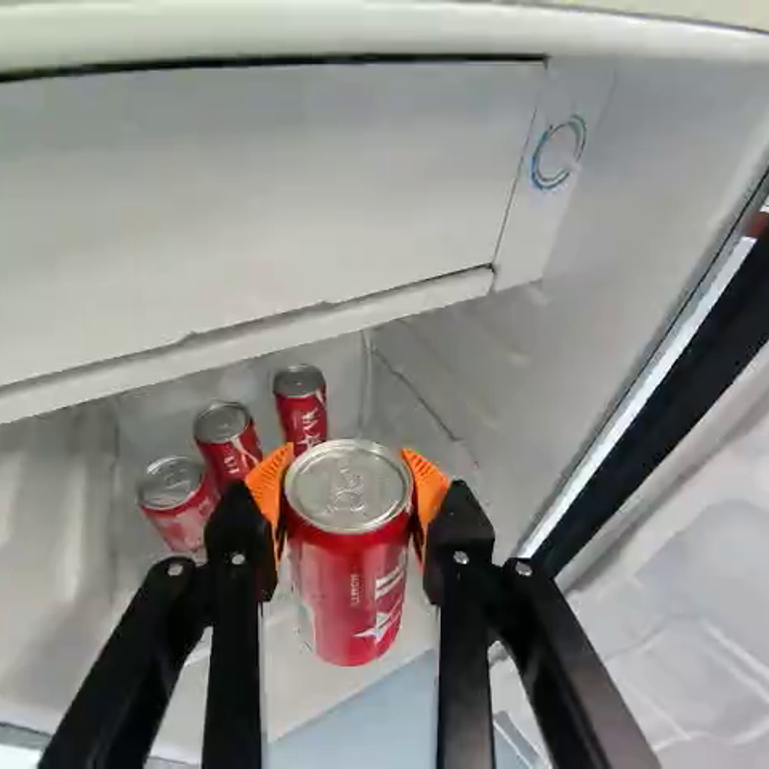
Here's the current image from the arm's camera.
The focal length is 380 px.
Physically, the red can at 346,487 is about 4.3 inches in length.
